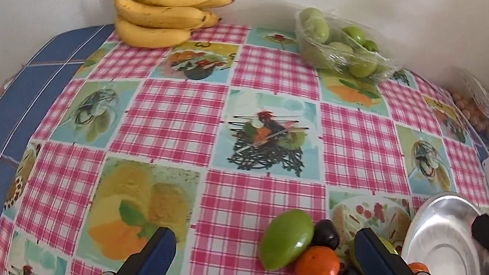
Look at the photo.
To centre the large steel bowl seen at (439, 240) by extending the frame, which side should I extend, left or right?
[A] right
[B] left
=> [A]
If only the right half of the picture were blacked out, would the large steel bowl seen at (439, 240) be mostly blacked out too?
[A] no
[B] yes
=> [B]
